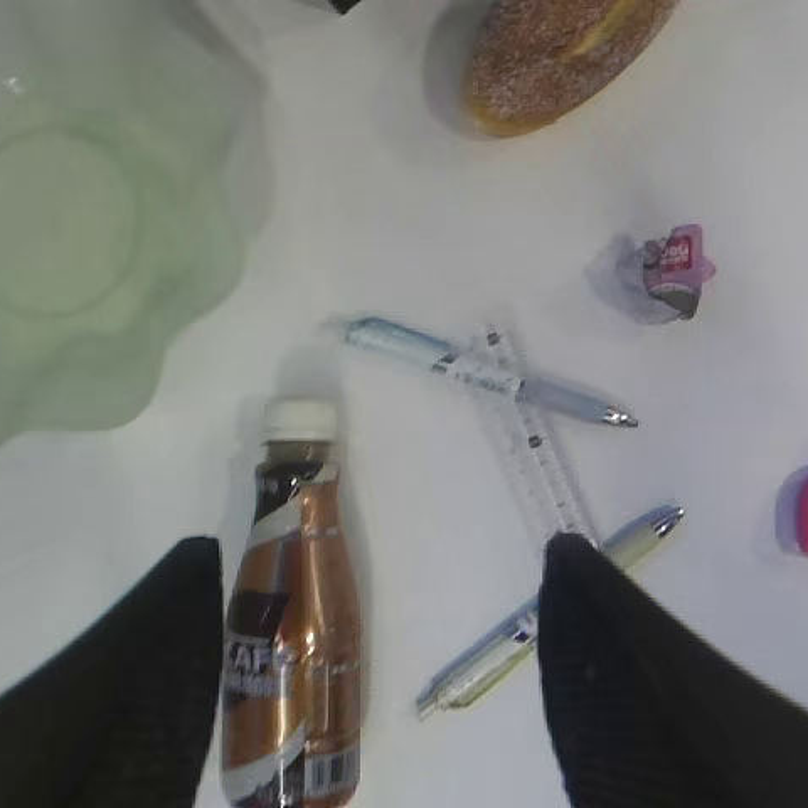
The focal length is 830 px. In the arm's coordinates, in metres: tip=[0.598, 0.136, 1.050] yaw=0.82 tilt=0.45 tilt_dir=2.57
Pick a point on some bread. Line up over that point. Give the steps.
Bread: pixel (546, 54)
Where the gripper would land: (423, 486)
Error right in the image: about 0.051 m
Error up in the image: about 0.179 m
Image right, in the arm's axes = (cos(yaw), sin(yaw)) = (cos(0.82), sin(0.82)) = (0.682, 0.731)
Image up, in the arm's axes = (-sin(yaw), cos(yaw)) = (-0.731, 0.682)
Move = error right * image right + error up * image up = 0.051 * (0.682, 0.731) + 0.179 * (-0.731, 0.682) = (-0.096, 0.159) m
Target = tip + move = (0.598, 0.136) + (-0.096, 0.159) = (0.502, 0.295) m
Distance to move = sqrt((-0.096)^2 + 0.159^2) = 0.186 m
Lined up already (within 0.02 m)? 0.186 >= 0.02, so no
